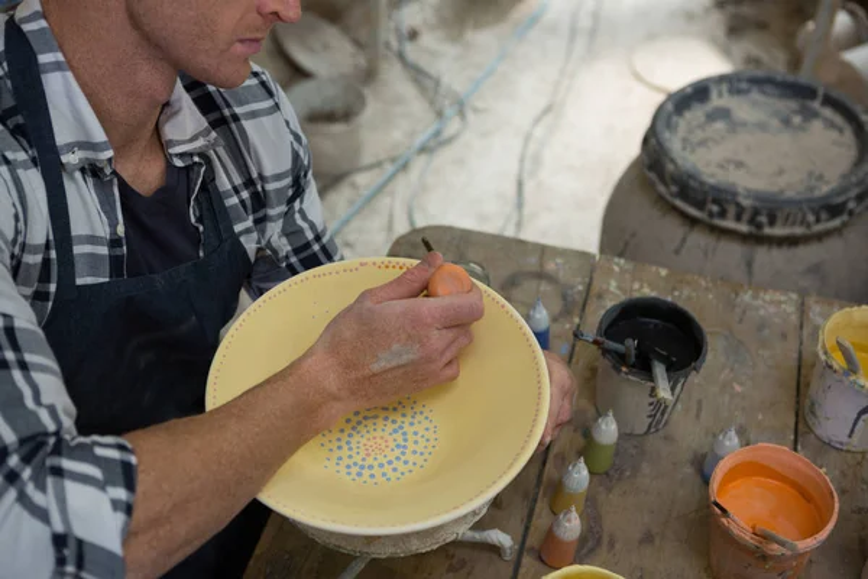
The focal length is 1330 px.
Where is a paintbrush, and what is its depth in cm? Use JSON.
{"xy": [758, 530], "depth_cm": 119.2}
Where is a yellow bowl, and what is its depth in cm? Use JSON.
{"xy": [402, 434], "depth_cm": 123.3}
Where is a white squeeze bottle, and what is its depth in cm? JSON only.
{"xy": [719, 452], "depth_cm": 129.6}
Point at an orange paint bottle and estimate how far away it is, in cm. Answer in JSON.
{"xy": [562, 540], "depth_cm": 123.2}
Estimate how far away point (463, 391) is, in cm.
126.0
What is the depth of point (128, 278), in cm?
131.2
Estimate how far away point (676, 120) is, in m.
1.91
